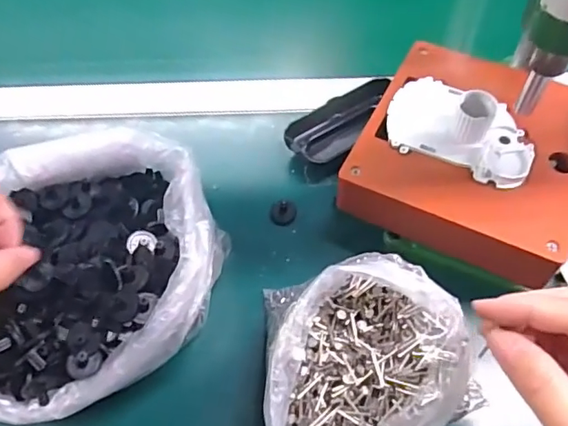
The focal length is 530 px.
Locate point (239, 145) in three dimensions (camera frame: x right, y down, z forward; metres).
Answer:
(-0.039, -0.059, 0.466)

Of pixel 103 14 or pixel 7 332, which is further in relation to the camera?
pixel 103 14

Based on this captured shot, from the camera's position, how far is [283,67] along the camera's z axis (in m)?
2.17

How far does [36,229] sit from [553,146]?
1.157ft

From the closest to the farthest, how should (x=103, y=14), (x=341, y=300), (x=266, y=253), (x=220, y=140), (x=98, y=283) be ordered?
(x=341, y=300) → (x=98, y=283) → (x=266, y=253) → (x=220, y=140) → (x=103, y=14)

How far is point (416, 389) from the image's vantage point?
275mm

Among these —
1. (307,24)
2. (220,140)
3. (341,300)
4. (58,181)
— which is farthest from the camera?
(307,24)

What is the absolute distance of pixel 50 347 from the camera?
32.2cm

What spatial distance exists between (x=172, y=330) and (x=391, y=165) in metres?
0.18

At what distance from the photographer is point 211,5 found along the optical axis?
6.831ft

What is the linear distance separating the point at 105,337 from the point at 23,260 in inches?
3.07

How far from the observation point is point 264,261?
0.40m

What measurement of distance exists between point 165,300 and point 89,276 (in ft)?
0.16

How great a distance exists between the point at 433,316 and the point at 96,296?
0.660ft

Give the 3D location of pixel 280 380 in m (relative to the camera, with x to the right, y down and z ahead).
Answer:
(-0.002, 0.087, 0.277)

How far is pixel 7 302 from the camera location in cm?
32.5

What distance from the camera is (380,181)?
14.02 inches

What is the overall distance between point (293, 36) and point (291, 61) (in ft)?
0.35

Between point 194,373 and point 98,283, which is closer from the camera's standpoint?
point 98,283

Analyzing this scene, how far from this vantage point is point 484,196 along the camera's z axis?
346 mm

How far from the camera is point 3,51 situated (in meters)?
1.48

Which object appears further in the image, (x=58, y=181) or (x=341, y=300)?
(x=58, y=181)

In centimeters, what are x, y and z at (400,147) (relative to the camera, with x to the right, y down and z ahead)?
(8.1, -4.6, 36.8)
